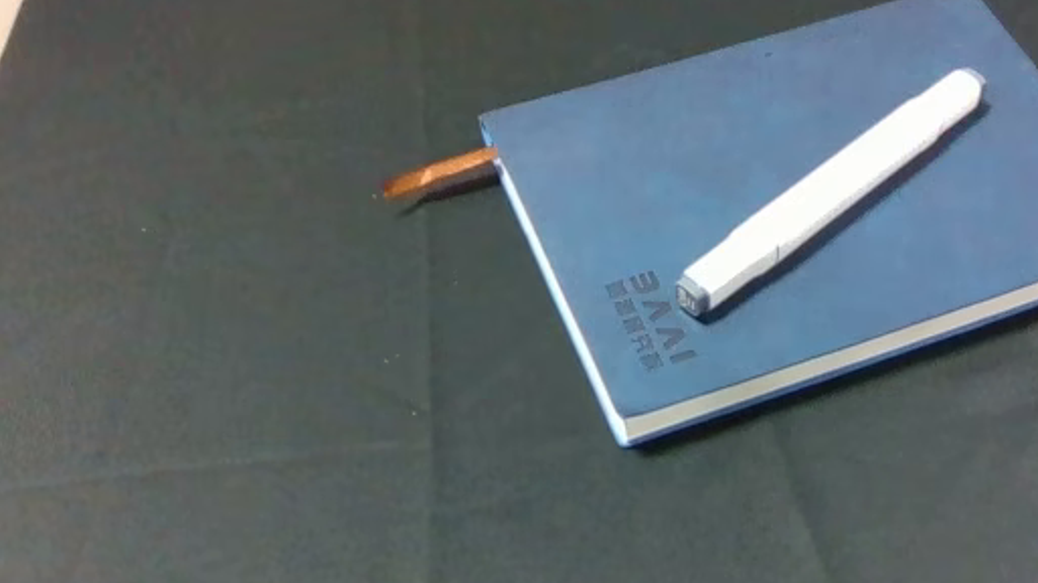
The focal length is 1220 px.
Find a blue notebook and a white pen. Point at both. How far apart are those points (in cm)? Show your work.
Blue notebook: at (628, 173), depth: about 44.5 cm
White pen: at (915, 126), depth: about 44.0 cm
Offset in the image plane: about 10.4 cm
Depth offset = 44.5 - 44.0 = 0.5 cm
Straight-line distance = sqrt(offset in the image plane^2 + depth offset^2) = sqrt(10.4^2 + 0.5^2) = 10.4 cm
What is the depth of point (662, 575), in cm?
37.4
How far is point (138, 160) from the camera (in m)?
0.476
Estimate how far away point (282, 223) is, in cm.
45.8
